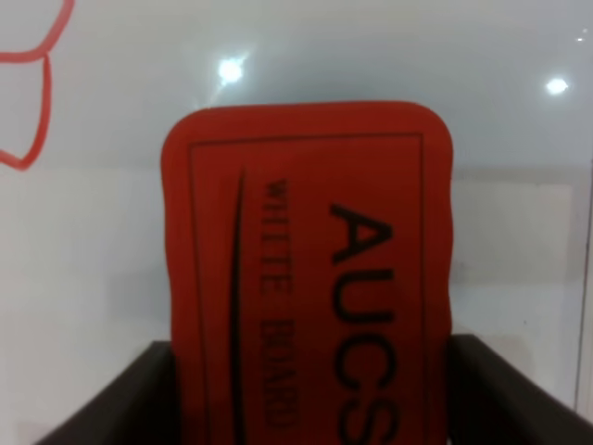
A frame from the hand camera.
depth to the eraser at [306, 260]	10.8 centimeters
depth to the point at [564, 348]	17.1 centimeters
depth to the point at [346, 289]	10.9 centimeters
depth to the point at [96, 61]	15.4 centimeters
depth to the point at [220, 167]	10.6 centimeters
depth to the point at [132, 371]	10.2 centimeters
